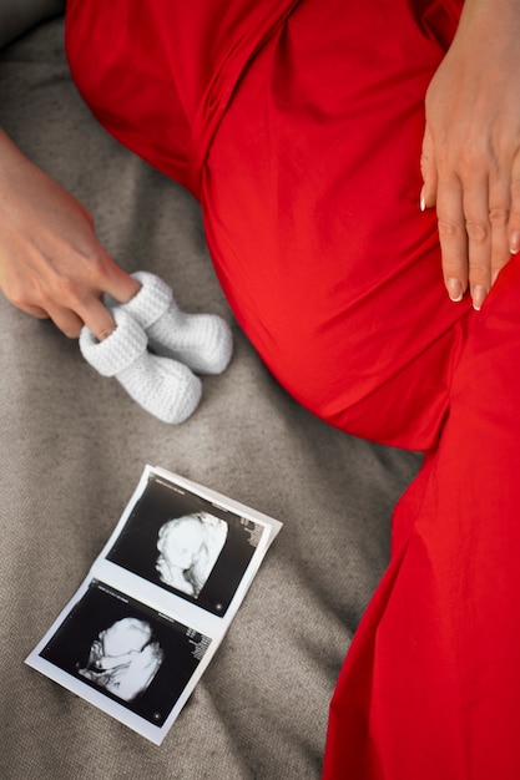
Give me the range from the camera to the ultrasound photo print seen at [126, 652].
Approximately 69.5 centimeters.
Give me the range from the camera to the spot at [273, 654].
Approximately 69.6 centimeters.
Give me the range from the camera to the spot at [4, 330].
Approximately 76.7 centimeters.
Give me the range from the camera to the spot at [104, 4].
Approximately 73.7 centimeters.
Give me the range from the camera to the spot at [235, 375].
Approximately 79.7 centimeters.
